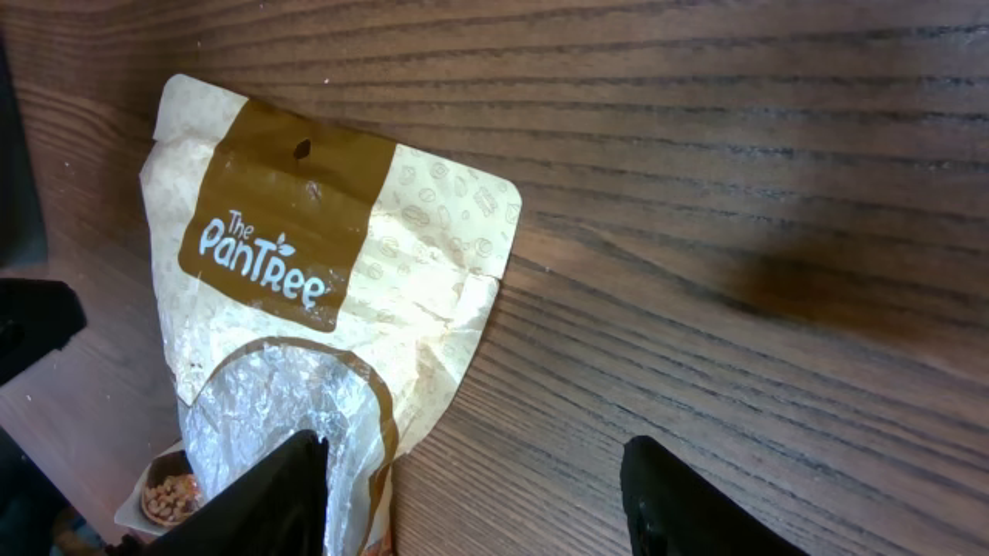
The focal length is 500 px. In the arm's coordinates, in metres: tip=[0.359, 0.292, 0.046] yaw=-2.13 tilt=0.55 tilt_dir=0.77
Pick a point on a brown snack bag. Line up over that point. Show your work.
Brown snack bag: pixel (331, 233)
Going straight down, the gripper lands at: (589, 353)
Error right in the picture ≈ -0.080 m
Error up in the picture ≈ 0.028 m
Picture right, in the arm's axes = (cos(yaw), sin(yaw)) = (cos(-2.13), sin(-2.13)) = (-0.531, -0.848)
Picture up, in the arm's axes = (-sin(yaw), cos(yaw)) = (0.848, -0.531)
Move = error right · picture right + error up · picture up = -0.080 · (-0.531, -0.848) + 0.028 · (0.848, -0.531) = (0.066, 0.053) m
Target = tip + move = (0.359, 0.292) + (0.066, 0.053) = (0.425, 0.345) m
Length of the move = √(0.066² + 0.053²) = 0.085 m
Lined up to begin with (within 0.02 m)? 0.085 ≥ 0.02, so no
